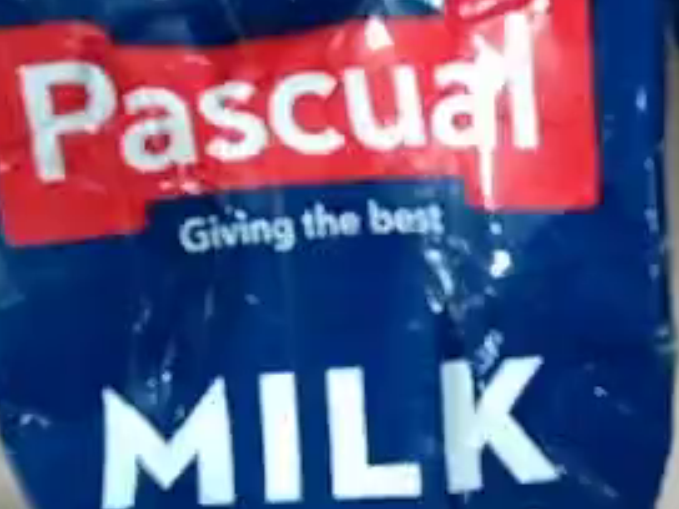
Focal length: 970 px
### How far is the carton at [328, 188] from me, looking through this camera in centimeters? Reply in plain English.
From the viewpoint of this photo, the carton at [328, 188] is 7.4 cm away.

### How far is pixel [580, 228] from me, looking through this camera in centimeters? Reply in plain English.
From the viewpoint of this photo, pixel [580, 228] is 7.3 cm away.

### How far is pixel [370, 126] from me, looking through this camera in centimeters? Reply in plain English.
From the viewpoint of this photo, pixel [370, 126] is 7.3 cm away.

### How far is pixel [595, 208] from me, looking through this camera in centimeters? Reply in plain English.
From the viewpoint of this photo, pixel [595, 208] is 7.3 cm away.

### How far is pixel [635, 260] from me, looking through this camera in centimeters? Reply in plain English.
From the viewpoint of this photo, pixel [635, 260] is 7.4 cm away.

### How far is pixel [655, 492] from me, looking through this camera in centimeters? Reply in plain English.
From the viewpoint of this photo, pixel [655, 492] is 8.1 cm away.

### For the log: distance between pixel [595, 208] and the carton at [328, 188] in centimeters? Reply in plain English.
The straight-line distance between pixel [595, 208] and the carton at [328, 188] is 2.1 cm.

### How far away from the viewer does pixel [615, 360] sit in centimeters? Reply in plain English.
The range from the camera to pixel [615, 360] is 7.6 cm.

